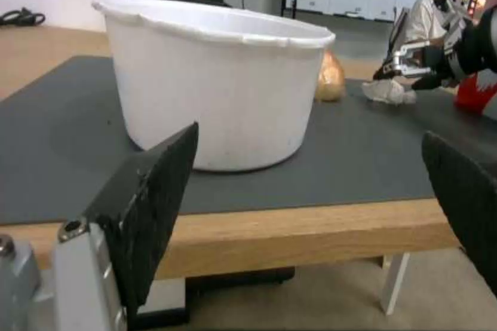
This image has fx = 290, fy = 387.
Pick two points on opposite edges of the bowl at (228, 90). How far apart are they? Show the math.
Real size ≈ 17.3 cm
Edges: (115, 75), (313, 102)
Size in the image = √((313 - 115)² + (102 - 75)²) = 200 px
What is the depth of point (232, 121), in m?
0.23
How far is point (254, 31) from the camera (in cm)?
39.2
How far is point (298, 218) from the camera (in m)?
0.22
